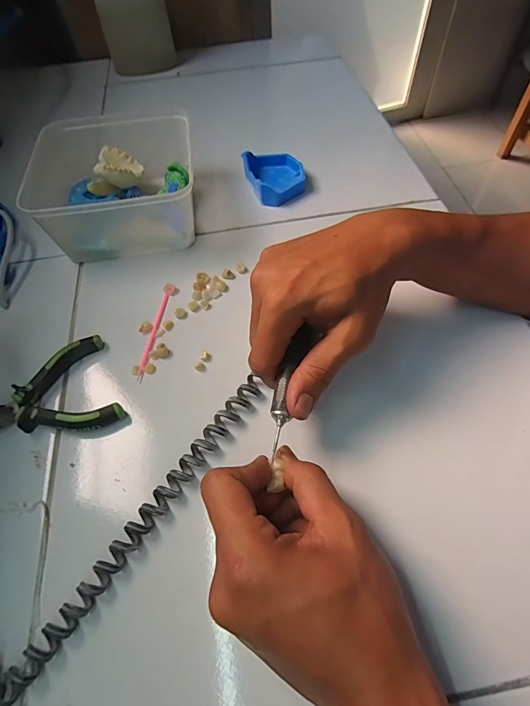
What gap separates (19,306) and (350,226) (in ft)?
1.051

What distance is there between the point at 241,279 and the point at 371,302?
0.558ft

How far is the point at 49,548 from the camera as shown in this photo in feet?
0.825

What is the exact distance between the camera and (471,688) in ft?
0.672

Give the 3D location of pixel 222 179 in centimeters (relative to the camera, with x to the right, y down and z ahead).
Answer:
(-5.2, -21.3, 46.2)

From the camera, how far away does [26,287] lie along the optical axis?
0.380 metres

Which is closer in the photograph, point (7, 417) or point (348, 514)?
point (348, 514)

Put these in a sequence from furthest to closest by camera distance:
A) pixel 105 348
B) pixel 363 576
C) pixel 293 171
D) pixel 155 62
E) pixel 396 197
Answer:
1. pixel 396 197
2. pixel 155 62
3. pixel 293 171
4. pixel 105 348
5. pixel 363 576

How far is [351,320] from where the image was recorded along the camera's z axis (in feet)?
0.794

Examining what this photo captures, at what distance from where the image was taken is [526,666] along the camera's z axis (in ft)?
0.685

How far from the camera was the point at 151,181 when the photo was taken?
459mm

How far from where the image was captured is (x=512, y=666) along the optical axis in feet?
0.687

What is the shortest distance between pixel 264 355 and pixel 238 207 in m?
0.253

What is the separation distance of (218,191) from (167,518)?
1.187 feet

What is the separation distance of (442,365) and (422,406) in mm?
41

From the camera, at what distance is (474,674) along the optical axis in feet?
0.684

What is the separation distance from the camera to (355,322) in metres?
0.242

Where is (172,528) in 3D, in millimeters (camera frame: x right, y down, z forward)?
(-63, 120, 257)

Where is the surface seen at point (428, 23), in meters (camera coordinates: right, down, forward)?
(0.595, -1.197, 1.373)

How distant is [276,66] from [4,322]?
1.944 ft

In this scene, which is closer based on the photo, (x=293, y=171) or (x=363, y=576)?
(x=363, y=576)

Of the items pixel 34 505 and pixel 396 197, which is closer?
pixel 34 505

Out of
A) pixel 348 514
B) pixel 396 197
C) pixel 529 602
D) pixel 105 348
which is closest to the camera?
pixel 348 514
